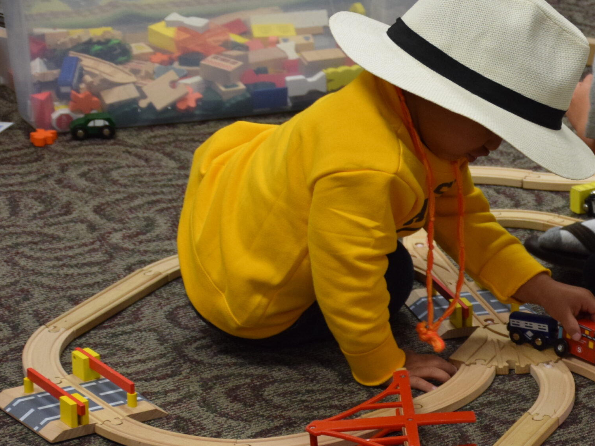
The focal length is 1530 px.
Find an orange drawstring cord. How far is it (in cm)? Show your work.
Location: (418, 148)
Edges: (396, 87), (442, 348)
Size in the image = sqrt((442 - 396)^2 + (348 - 87)^2) = 265 px
Real size: about 29.4 cm
Depth = focal length * real size / size in the image = 1530 * 29.4 / 265 = 169.7 cm
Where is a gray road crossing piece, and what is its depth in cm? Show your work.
Location: (49, 405)
Edges: (8, 413), (137, 393)
Size in the image = sqrt((137 - 8)^2 + (413 - 393)^2) = 131 px
Real size: about 13.9 cm
Depth = focal length * real size / size in the image = 1530 * 13.9 / 131 = 162.3 cm
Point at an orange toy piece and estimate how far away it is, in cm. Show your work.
Location: (386, 443)
Edges: (311, 445), (475, 445)
Size in the image = 475 - 311 = 164 px
Real size: about 16.7 cm
Depth = focal length * real size / size in the image = 1530 * 16.7 / 164 = 155.8 cm
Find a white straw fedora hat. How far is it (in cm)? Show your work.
Location: (483, 62)
Edges: (337, 13), (594, 157)
Size in the image = sqrt((594 - 337)^2 + (157 - 13)^2) = 295 px
Real size: about 29.4 cm
Depth = focal length * real size / size in the image = 1530 * 29.4 / 295 = 152.5 cm
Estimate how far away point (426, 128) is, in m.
1.605
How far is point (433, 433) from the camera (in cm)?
163.2
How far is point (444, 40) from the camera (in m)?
1.534
